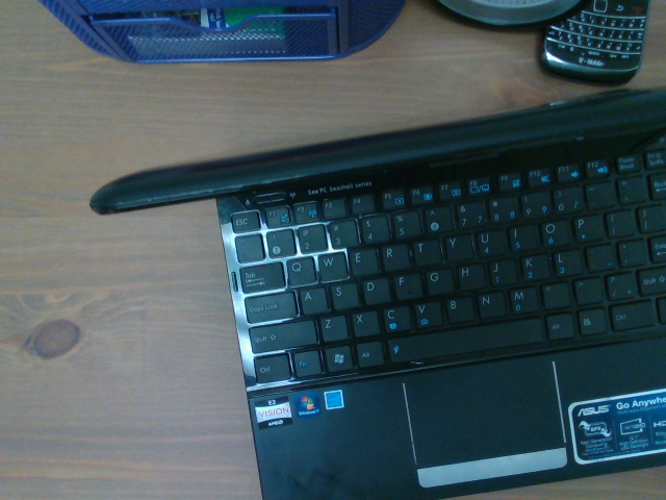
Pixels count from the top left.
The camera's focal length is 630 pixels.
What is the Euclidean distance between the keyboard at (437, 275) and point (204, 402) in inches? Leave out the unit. 6.0
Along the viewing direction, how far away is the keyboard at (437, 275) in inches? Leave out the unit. 13.6
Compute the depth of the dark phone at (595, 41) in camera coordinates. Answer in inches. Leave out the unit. 14.5
